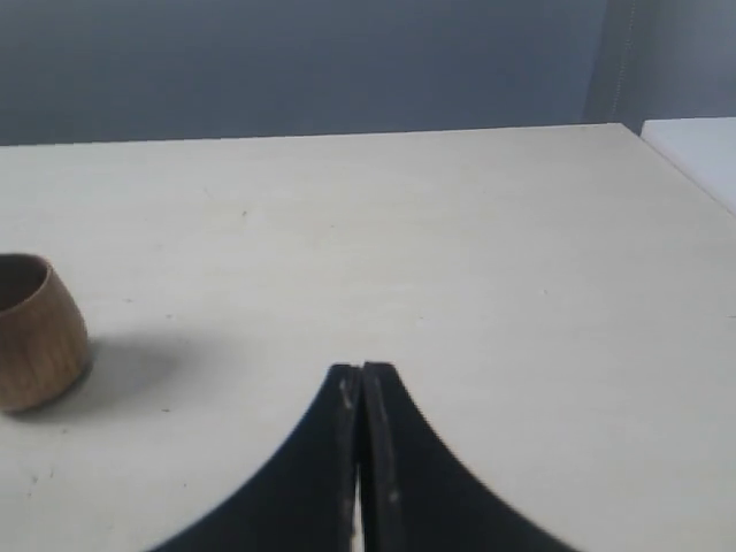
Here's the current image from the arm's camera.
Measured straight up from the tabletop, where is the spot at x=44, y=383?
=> It's 26 mm up.
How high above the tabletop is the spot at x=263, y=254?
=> Its height is 0 mm.
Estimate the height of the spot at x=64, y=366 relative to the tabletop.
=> It's 29 mm up.
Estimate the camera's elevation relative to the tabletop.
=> It's 267 mm up.
